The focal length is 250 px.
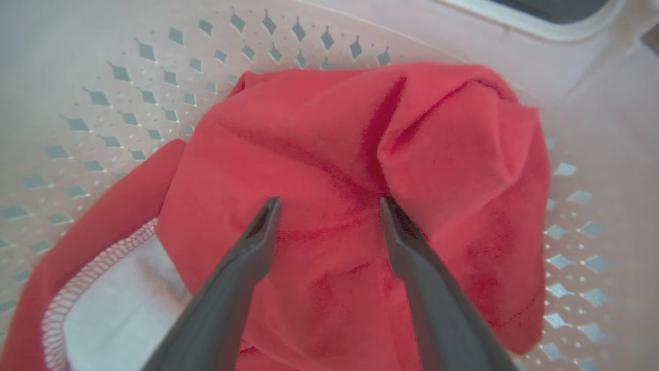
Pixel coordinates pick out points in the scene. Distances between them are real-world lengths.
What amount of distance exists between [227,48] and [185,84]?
2.8 centimetres

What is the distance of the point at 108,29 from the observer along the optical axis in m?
0.083

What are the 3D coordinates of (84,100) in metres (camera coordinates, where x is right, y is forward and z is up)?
(-0.095, 0.089, 0.037)

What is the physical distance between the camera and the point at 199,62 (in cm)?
11.3

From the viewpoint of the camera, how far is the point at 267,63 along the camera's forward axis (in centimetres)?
11.8

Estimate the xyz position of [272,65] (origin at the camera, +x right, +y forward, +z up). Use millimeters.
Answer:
(-28, 118, 64)

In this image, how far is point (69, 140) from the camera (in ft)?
0.299

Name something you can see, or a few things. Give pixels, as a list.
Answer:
- white panel (118, 315)
- clothing (330, 145)

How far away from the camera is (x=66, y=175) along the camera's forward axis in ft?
0.313

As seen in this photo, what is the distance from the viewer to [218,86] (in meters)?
0.125

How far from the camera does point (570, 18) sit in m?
0.073

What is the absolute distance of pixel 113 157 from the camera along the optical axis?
0.366ft

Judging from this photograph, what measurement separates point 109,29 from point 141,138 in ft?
0.163
